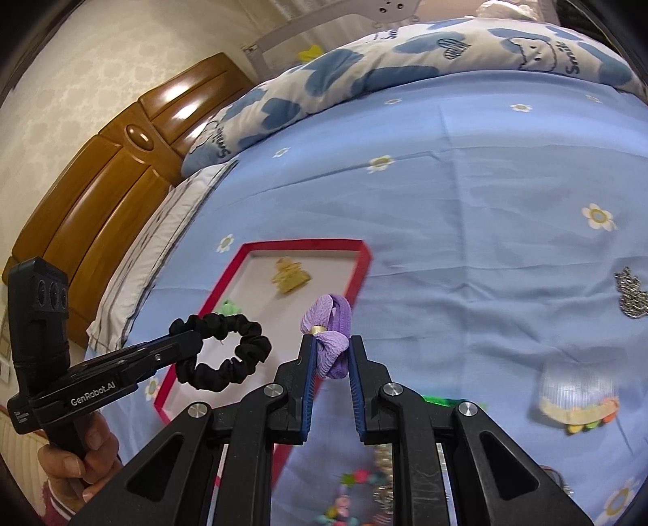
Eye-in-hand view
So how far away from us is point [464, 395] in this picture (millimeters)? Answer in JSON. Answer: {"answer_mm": 150}
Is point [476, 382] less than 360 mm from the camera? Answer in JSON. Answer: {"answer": true}
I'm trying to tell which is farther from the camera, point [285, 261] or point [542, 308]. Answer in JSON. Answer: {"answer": "point [285, 261]"}
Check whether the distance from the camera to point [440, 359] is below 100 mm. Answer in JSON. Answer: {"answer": false}
